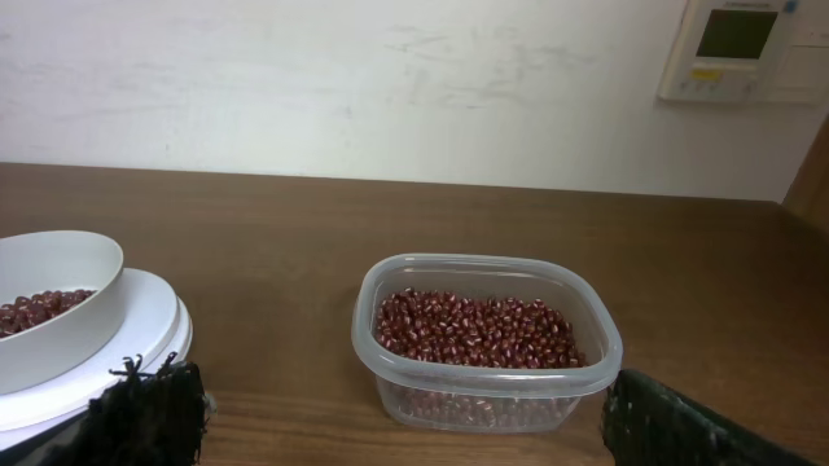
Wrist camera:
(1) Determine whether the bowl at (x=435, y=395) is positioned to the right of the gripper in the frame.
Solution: yes
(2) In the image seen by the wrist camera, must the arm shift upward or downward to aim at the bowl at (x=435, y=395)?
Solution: down
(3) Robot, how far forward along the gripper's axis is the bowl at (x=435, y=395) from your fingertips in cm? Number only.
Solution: 10.8
